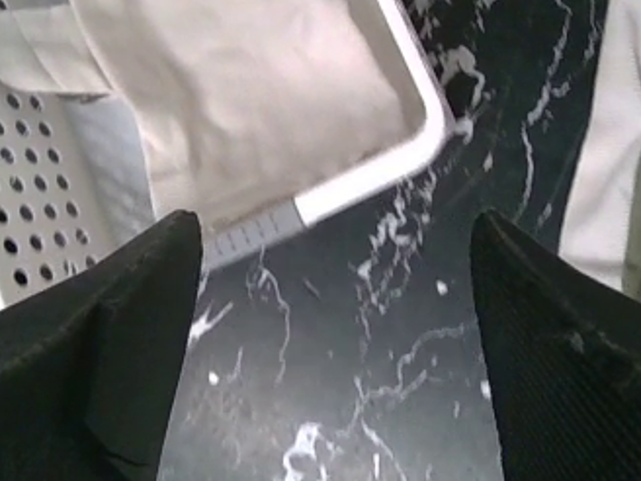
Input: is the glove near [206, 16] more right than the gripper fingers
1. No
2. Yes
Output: 1
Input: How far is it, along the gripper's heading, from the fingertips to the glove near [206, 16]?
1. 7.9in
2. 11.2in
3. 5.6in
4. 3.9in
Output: 1
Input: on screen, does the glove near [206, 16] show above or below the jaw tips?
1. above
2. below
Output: 1
